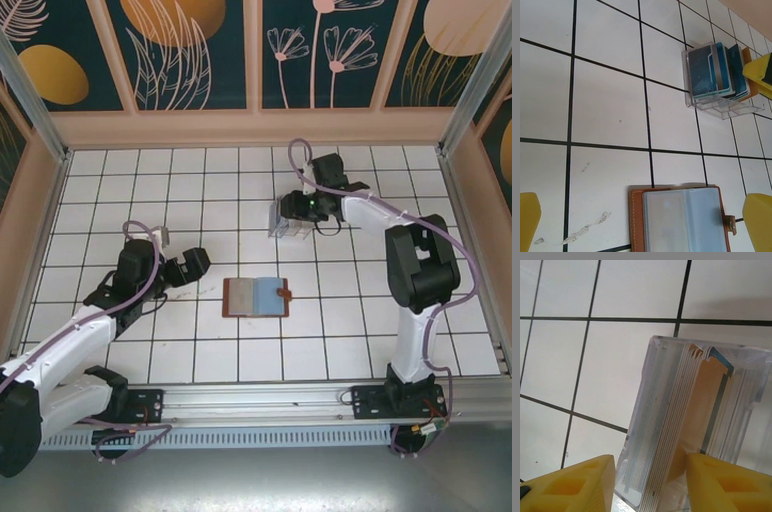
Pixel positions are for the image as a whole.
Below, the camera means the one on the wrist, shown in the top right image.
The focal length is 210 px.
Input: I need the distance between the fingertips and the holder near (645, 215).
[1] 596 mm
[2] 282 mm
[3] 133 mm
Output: [3] 133 mm
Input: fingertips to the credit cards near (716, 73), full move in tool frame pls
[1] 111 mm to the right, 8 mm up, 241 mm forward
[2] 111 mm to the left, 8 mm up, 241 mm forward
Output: [1] 111 mm to the right, 8 mm up, 241 mm forward
